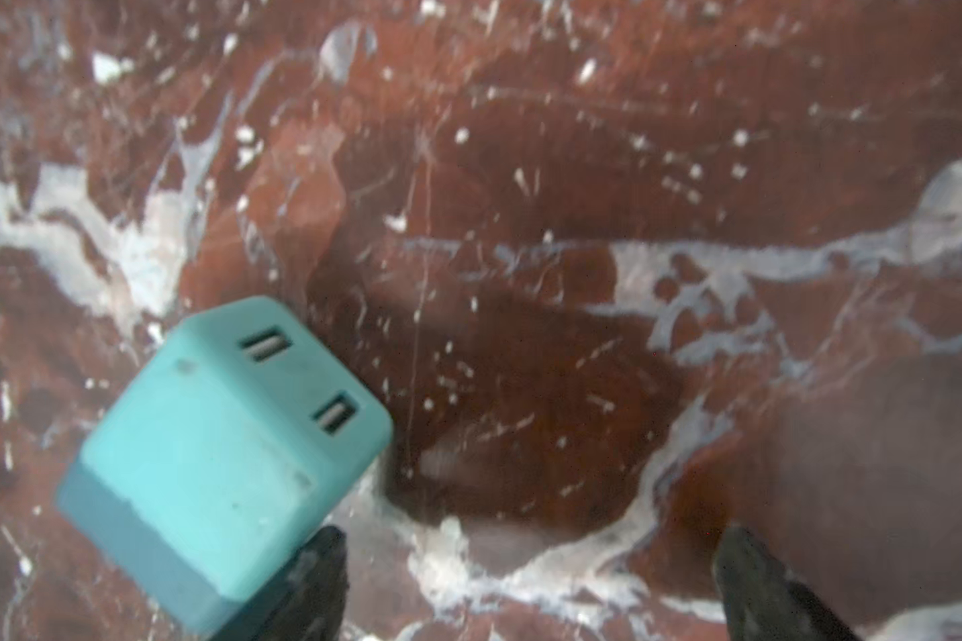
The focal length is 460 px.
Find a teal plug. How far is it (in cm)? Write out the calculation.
Location: (245, 429)
Edges: (136, 377), (309, 535)
Size in the image = sqrt((309 - 136)^2 + (535 - 377)^2) = 234 px
Actual size: about 3.9 cm
Depth = focal length * actual size / size in the image = 460 * 3.9 / 234 = 7.7 cm
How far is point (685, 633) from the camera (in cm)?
10.3
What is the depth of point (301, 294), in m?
0.099
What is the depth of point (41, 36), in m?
0.095
